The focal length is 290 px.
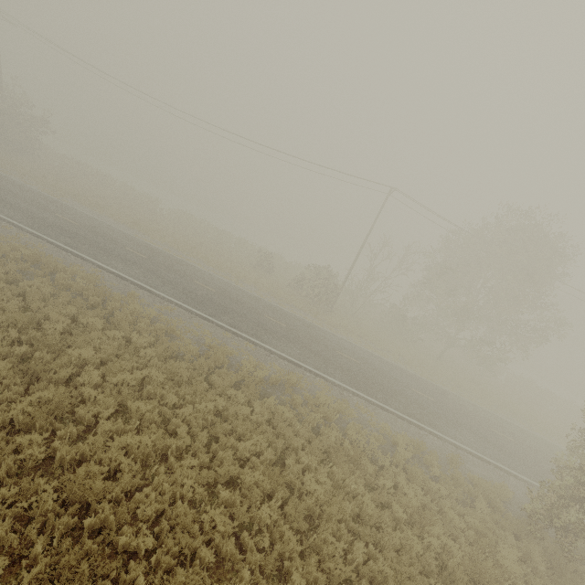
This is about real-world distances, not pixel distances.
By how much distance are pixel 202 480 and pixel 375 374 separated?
1246 centimetres

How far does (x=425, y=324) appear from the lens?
29.7 m

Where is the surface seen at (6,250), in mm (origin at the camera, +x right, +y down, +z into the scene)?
(-12108, -1763, 12398)

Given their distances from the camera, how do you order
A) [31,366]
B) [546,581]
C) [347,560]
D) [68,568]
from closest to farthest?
[68,568] → [347,560] → [31,366] → [546,581]

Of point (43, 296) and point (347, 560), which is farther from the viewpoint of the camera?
point (43, 296)

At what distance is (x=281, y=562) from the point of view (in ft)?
20.7

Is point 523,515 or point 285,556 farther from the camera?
point 523,515

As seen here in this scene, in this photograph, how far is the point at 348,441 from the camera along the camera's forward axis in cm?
1005

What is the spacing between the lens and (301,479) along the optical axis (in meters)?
8.41

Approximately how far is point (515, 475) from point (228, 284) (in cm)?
1919

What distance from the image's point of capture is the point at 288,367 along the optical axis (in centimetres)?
1404

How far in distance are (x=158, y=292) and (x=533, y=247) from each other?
25.9 m

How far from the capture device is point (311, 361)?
15.3 m

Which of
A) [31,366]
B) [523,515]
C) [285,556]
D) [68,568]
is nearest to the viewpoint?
[68,568]

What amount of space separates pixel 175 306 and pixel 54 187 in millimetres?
19509

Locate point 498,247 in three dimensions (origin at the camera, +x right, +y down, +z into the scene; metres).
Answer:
(16.20, -3.56, 22.98)

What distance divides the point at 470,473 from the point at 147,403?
42.2 ft

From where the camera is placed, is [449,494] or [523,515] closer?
[449,494]

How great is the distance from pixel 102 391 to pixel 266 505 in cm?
540

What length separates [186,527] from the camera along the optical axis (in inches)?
236

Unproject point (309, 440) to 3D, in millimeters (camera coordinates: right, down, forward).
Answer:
(591, 5157, 10219)

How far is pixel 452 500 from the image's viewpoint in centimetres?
1012

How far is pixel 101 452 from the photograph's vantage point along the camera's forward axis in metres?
6.59
